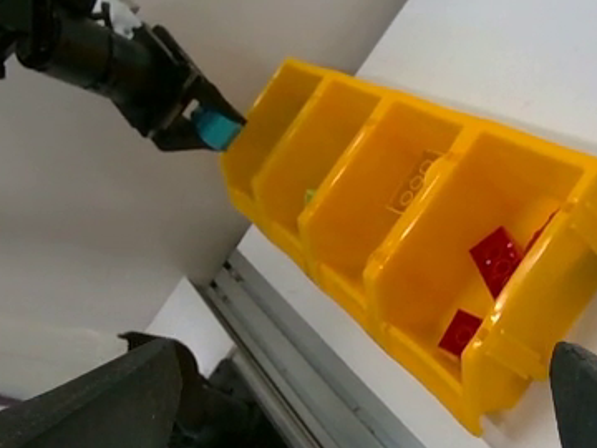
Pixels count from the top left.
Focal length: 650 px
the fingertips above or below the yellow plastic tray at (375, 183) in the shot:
below
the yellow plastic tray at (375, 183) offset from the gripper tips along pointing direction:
344 mm
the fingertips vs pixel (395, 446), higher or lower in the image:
higher
